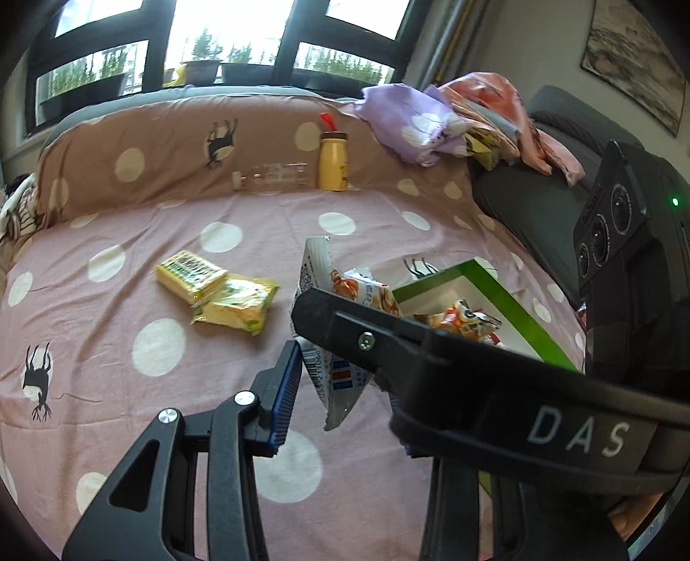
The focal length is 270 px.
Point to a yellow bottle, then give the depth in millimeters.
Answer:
[333, 161], 543 millimeters

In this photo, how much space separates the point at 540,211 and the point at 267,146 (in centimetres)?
80.0

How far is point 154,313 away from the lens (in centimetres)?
25.1

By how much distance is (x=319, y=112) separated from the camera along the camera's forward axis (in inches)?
20.60

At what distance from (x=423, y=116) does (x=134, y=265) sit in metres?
0.734

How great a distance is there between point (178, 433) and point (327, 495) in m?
0.183

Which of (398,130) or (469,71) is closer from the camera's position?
(398,130)

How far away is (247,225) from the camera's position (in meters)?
0.402

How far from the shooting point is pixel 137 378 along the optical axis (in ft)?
0.638

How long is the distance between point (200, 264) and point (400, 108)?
0.614 meters

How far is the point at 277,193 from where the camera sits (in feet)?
1.636

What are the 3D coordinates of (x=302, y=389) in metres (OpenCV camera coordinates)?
(-0.043, 0.107, 0.245)

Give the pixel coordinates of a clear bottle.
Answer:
[271, 177]

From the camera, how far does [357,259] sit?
1.341 feet

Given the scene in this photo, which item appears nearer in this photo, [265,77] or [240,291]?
[240,291]

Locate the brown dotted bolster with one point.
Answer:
(130, 163)

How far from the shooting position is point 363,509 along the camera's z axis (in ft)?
0.547

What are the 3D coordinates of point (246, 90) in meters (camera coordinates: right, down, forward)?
(-0.233, -0.449, 0.470)

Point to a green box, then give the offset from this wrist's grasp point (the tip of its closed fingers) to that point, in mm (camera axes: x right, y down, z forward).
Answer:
(496, 310), offset (228, 7, 224)

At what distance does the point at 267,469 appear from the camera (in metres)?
0.179

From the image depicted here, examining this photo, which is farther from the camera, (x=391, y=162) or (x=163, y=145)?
(x=391, y=162)
